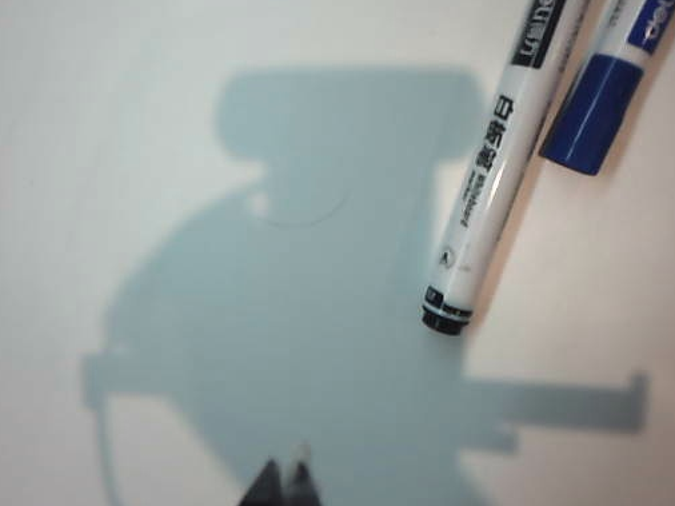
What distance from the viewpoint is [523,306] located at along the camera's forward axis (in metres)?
0.19

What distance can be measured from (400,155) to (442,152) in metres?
0.01

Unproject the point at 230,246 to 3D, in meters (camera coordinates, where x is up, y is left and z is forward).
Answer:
(0.002, 0.037, 0.207)

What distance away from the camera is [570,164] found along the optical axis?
16.9 cm

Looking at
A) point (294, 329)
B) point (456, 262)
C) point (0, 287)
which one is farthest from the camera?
point (0, 287)

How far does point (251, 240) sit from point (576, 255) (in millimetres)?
105

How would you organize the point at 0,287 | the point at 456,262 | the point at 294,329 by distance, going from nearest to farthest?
1. the point at 456,262
2. the point at 294,329
3. the point at 0,287

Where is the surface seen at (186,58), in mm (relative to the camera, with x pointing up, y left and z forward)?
(64, 50, 200)

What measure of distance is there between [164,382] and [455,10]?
0.16 metres

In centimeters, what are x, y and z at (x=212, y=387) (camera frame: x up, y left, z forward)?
(-4.8, 4.4, 21.7)

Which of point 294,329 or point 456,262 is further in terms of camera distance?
point 294,329

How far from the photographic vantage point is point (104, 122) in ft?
0.69

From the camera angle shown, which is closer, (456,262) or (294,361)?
(456,262)

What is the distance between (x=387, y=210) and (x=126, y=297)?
99 mm

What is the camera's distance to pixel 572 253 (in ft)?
0.61

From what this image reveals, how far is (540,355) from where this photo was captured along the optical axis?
0.627 feet

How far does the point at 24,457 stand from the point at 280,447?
0.10 meters

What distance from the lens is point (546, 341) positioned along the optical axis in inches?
7.49

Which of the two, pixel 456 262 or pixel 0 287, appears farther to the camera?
pixel 0 287

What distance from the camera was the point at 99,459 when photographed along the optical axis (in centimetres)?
23.1

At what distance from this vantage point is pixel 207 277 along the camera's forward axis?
211 mm

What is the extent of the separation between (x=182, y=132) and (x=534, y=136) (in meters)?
0.11

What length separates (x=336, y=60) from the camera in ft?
0.63
